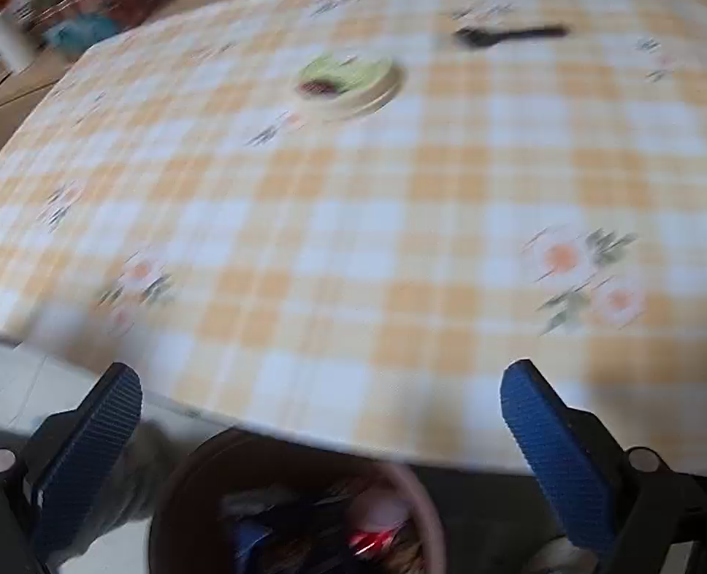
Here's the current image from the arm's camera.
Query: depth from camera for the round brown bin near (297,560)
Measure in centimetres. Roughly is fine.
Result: 37
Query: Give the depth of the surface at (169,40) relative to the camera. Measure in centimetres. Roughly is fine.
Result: 52
